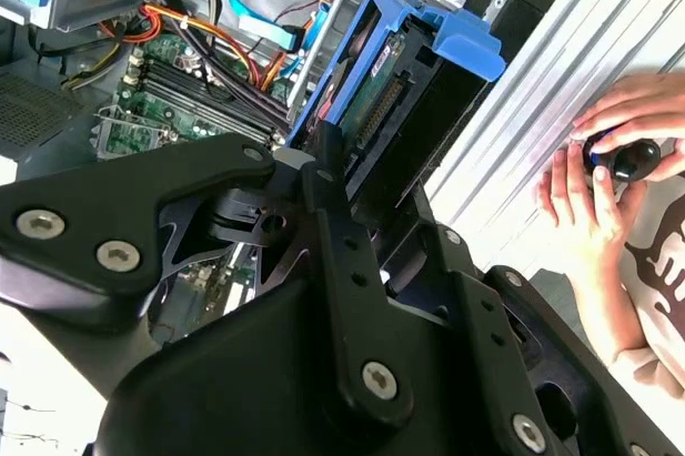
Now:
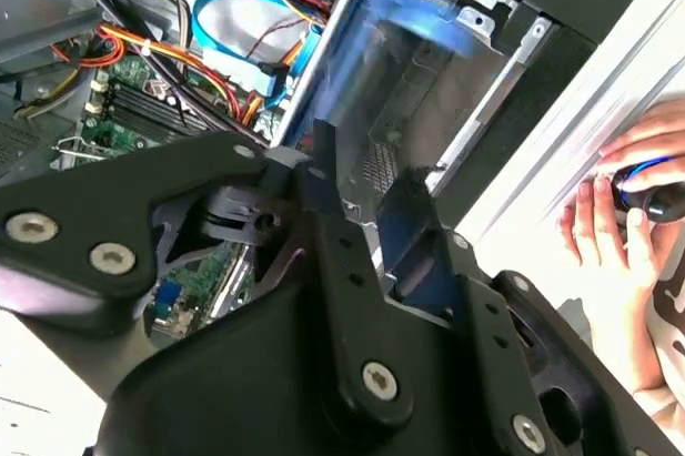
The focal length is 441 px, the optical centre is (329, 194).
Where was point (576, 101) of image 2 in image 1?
[551, 76]
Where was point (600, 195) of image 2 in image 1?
[571, 160]
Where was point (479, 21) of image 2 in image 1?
out of view
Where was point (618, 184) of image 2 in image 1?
[589, 150]
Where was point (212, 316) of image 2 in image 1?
[230, 268]
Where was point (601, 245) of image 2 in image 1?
[573, 205]
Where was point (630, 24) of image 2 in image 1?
[595, 8]
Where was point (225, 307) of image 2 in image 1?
[242, 260]
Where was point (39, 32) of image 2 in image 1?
[97, 9]
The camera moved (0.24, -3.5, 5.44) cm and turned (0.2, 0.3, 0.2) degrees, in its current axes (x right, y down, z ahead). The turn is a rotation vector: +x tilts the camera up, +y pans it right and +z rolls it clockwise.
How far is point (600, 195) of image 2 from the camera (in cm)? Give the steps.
In image 1: (571, 160)
Lens distortion: small
Without the rotation = (571, 160) rotated by (-0.2, -0.3, -0.2) degrees = (568, 161)
Parallax in y = 161 - 195 = -34 px
Pixels from centre = 161 - 194 = -33 px
Depth = (focal length * move down - pixels from centre * move ahead) / parallax = (441 * (-3.5) - (-33) * 5.44) / (-34) = (-1543.5 - (-179.52)) / (-34) = -1363.98 / (-34) = 40.1 cm
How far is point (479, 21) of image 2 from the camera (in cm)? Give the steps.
In image 1: out of view, so can't triangulate
Estimated depth ≈ 19.4 cm
